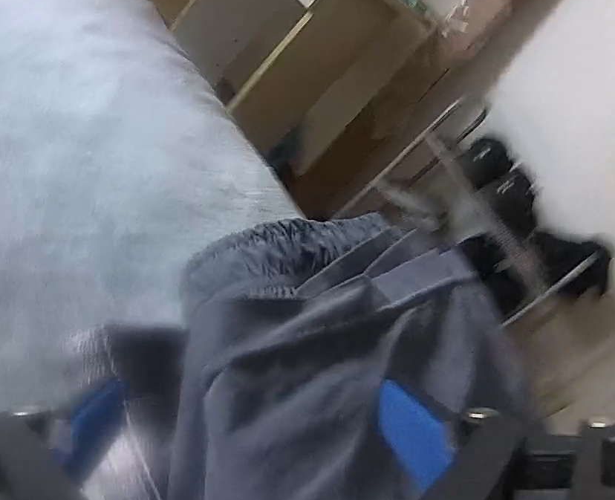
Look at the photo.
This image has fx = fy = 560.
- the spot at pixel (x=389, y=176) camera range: 1418mm.
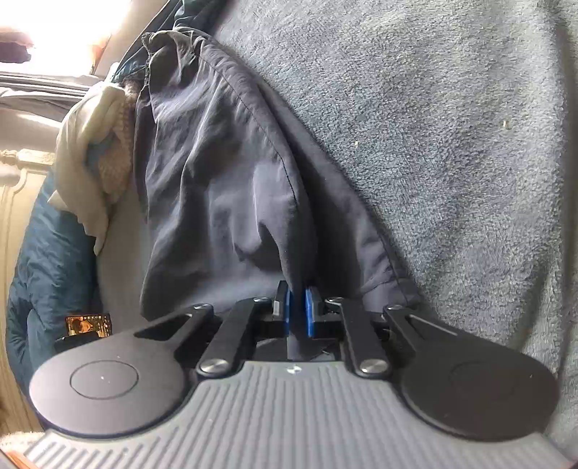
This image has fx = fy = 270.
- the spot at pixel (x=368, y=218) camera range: 155mm.
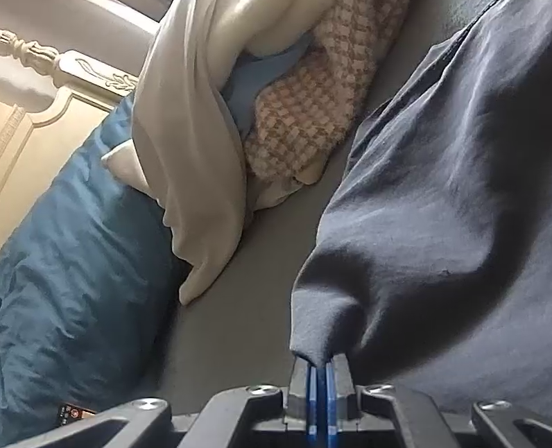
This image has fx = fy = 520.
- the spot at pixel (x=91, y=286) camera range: 745mm.
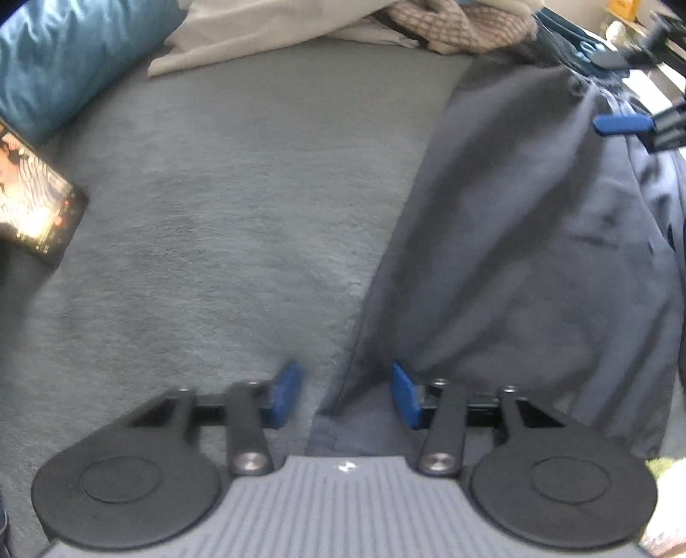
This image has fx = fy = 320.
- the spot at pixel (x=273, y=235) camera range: 180mm.
